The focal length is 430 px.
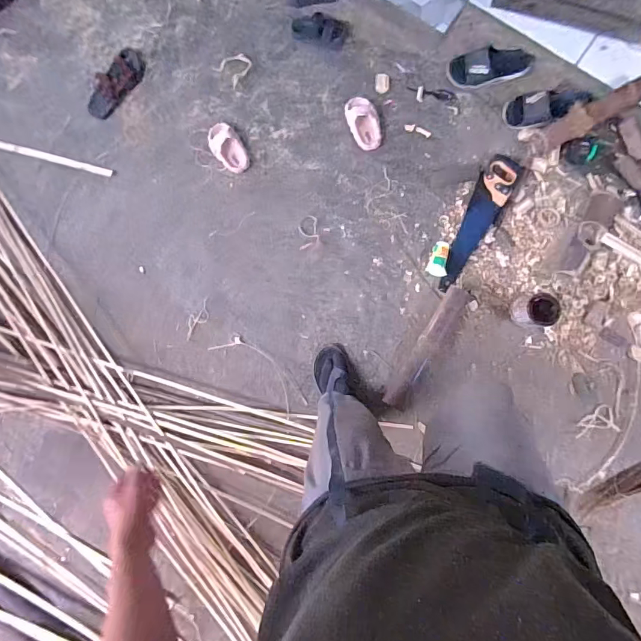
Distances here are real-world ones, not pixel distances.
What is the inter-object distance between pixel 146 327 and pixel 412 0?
1417 millimetres

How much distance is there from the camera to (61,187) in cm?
155.5

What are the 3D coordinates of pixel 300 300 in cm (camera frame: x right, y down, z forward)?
(-6.9, -6.7, 148.5)

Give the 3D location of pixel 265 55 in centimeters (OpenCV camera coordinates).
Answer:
(-19.4, -93.6, 153.7)

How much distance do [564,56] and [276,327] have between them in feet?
4.169

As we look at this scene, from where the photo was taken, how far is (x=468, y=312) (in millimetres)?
1420

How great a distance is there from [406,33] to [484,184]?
1.894ft

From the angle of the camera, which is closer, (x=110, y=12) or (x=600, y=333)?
(x=600, y=333)

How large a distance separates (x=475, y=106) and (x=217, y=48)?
0.921m

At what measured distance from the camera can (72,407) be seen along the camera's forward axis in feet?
4.692

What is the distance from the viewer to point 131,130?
61.44 inches

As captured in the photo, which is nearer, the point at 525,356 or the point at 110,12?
the point at 525,356

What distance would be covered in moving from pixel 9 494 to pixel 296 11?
6.374ft

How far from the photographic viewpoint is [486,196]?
1436 mm

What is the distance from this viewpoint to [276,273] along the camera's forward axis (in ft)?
4.911

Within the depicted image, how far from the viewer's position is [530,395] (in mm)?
1413

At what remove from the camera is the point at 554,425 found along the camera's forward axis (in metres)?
1.395

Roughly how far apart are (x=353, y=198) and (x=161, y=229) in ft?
2.243

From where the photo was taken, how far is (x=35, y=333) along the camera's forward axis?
4.853 feet

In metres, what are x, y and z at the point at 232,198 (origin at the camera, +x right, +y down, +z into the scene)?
(-0.305, -0.424, 1.508)
